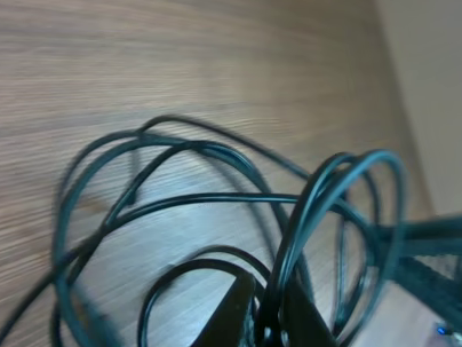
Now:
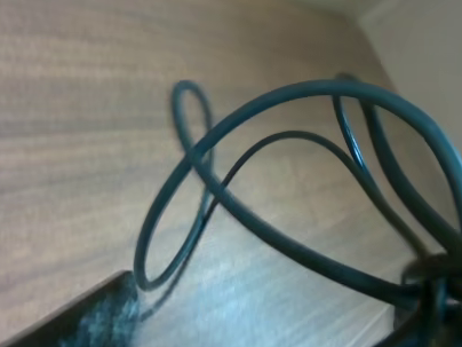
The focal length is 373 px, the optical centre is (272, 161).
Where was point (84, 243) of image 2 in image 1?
[35, 109]
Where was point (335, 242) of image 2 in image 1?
[304, 156]
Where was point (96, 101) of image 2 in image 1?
out of view
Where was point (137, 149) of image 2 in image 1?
[104, 13]
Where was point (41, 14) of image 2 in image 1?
out of view
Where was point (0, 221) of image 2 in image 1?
out of view
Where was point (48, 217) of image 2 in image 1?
out of view
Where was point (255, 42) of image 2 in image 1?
out of view
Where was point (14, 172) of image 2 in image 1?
out of view
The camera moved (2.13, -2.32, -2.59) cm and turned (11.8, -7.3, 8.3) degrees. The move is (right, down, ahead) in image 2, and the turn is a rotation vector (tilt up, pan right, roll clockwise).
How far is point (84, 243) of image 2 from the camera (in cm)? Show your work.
Same point in image 1: (35, 109)
Lens distortion: small
Without the rotation = (35, 109) rotated by (-11.8, 7.3, -8.3) degrees = (97, 216)
Parallax in y = 216 − 243 = -27 px
Pixels from centre = 216 − 161 = 55 px
Depth = (focal length × move down − pixels from centre × move ahead) / parallax = (373 × (-2.32) − 55 × (-2.59)) / (-27) = (-865.36 − (-142.45)) / (-27) = -722.91 / (-27) = 26.8 cm
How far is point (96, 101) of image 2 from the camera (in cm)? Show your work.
Same point in image 1: out of view, so can't triangulate
Depth ≈ 32.0 cm
